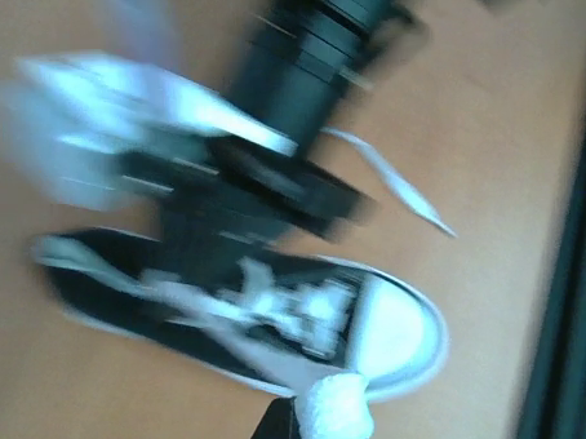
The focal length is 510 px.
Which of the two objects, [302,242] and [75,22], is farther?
[75,22]

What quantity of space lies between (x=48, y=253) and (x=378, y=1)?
0.226 metres

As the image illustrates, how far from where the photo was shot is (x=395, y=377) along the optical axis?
0.304m

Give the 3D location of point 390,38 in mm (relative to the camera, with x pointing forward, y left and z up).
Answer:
(213, -41, 75)

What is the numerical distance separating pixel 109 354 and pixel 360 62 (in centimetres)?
24.2

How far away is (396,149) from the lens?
386mm

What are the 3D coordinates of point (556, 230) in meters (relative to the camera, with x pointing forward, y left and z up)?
(0.374, -0.198, -0.008)

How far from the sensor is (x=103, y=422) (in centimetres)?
31.3

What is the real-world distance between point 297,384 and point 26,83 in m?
0.295

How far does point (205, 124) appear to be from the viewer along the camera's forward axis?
0.599 feet

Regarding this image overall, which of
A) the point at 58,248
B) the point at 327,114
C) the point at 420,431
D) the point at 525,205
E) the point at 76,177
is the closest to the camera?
the point at 76,177

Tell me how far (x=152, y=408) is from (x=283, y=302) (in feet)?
0.364

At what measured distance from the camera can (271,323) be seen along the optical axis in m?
0.304

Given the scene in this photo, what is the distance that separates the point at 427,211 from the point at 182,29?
0.238m

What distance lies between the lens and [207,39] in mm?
405

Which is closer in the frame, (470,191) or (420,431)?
(420,431)

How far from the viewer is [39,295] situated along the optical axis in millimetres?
335

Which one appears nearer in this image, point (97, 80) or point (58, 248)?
point (97, 80)

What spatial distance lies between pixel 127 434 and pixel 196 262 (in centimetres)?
16.1

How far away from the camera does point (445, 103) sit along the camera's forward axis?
401 millimetres

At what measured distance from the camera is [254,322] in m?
0.302

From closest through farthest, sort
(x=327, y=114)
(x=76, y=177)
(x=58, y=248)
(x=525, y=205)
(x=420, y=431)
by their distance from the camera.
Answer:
1. (x=76, y=177)
2. (x=327, y=114)
3. (x=58, y=248)
4. (x=420, y=431)
5. (x=525, y=205)

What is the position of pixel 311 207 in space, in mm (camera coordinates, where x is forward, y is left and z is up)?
(201, -7, 5)
